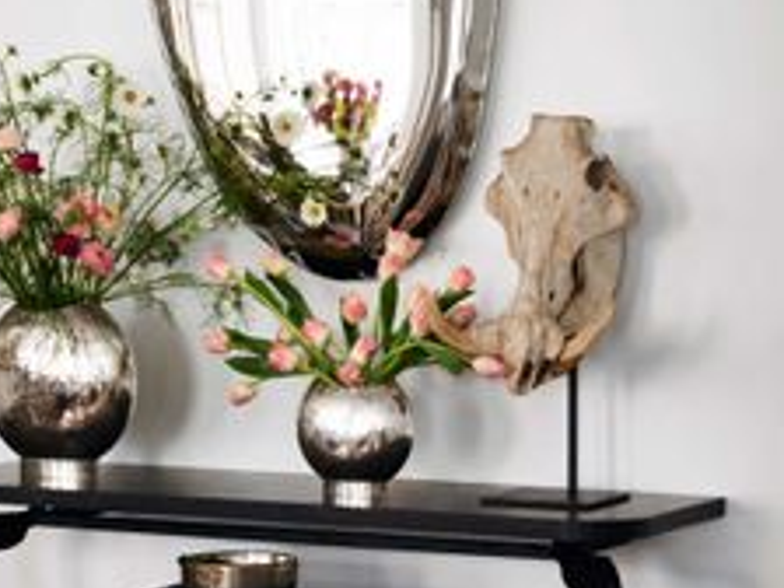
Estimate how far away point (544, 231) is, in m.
3.62
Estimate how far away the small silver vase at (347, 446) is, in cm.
364.5
